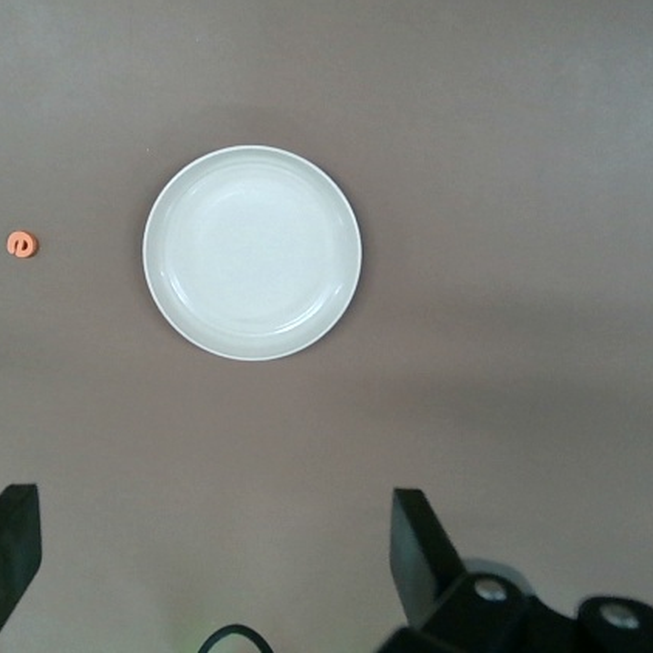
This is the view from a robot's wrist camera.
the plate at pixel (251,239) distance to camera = 56.1 centimetres
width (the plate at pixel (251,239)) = 19.9 centimetres
